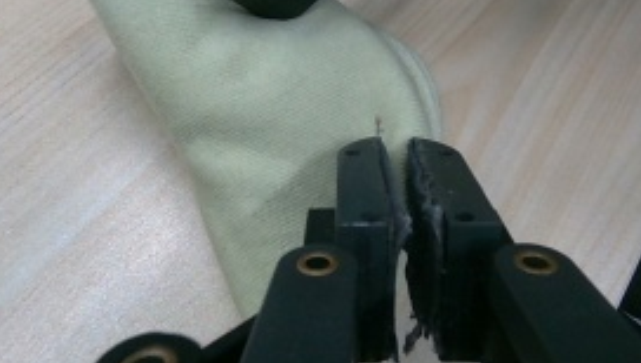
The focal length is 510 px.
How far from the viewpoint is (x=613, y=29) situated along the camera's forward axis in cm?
16.0

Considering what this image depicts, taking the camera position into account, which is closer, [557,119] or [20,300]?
[20,300]

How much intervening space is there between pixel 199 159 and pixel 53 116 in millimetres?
55

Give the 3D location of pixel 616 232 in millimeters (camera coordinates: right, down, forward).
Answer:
(80, 14, 134)

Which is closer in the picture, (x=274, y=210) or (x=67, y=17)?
(x=274, y=210)

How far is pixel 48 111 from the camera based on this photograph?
129 mm

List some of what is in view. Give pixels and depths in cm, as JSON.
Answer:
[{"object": "pale green cloth", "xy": [267, 111], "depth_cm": 9.5}]

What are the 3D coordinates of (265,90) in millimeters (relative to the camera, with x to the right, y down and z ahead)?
(-10, -17, 95)

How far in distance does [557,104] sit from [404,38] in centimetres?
5.0

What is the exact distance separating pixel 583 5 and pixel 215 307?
148 mm

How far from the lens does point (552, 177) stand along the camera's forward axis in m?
0.138

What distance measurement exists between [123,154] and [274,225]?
0.176ft

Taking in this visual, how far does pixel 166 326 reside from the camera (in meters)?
0.114

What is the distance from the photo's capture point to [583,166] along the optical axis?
0.140m

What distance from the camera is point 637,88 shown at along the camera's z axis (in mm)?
152

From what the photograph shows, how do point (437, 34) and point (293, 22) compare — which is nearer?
point (293, 22)

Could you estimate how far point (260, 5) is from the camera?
4.25 inches

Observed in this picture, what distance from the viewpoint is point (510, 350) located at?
66 mm
